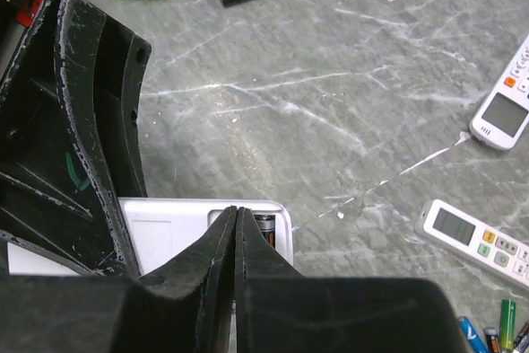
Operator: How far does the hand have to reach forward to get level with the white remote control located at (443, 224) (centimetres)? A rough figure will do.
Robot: 10cm
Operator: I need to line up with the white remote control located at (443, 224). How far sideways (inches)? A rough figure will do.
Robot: right 7in
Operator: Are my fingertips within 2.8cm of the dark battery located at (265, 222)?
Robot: yes
